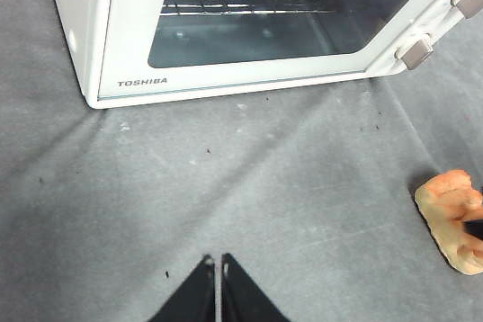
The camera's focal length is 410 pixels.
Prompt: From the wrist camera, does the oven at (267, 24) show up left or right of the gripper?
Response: Relative to my fingers, the oven at (267, 24) is on my right.

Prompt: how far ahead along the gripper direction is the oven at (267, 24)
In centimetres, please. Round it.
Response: In the gripper's forward direction, the gap from the tips to the oven at (267, 24) measures 37 centimetres.

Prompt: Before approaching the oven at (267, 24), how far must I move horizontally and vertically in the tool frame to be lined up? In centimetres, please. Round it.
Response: In the end effector's frame, pointing the fingers straight at the oven at (267, 24) calls for a shift of 5 centimetres right and 6 centimetres up.

